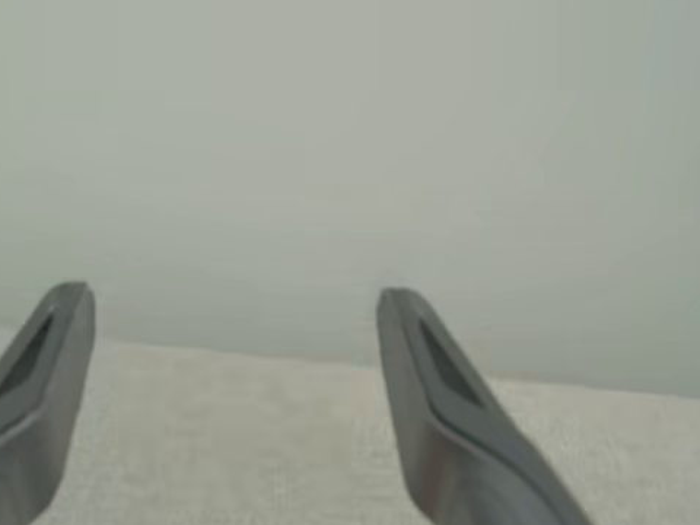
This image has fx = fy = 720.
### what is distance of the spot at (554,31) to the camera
Maybe 57.5 centimeters.

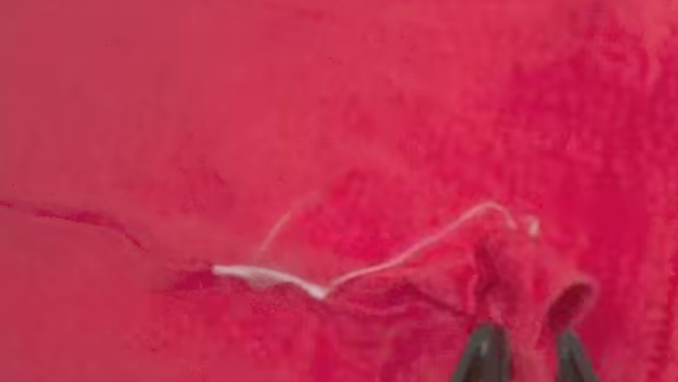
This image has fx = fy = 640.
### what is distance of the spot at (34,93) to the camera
Maybe 20.7 centimeters.

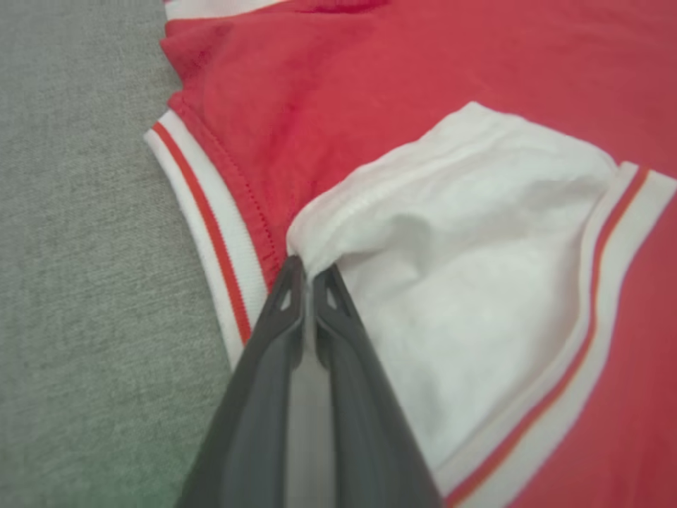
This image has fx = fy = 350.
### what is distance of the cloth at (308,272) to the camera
Maybe 9.4 centimeters.

